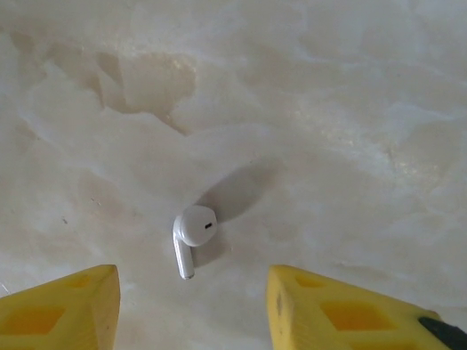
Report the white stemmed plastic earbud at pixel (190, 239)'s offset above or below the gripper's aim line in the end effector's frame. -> down by 2.5cm
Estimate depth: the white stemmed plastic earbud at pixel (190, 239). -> around 14.7cm
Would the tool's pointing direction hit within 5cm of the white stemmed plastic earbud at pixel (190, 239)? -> yes
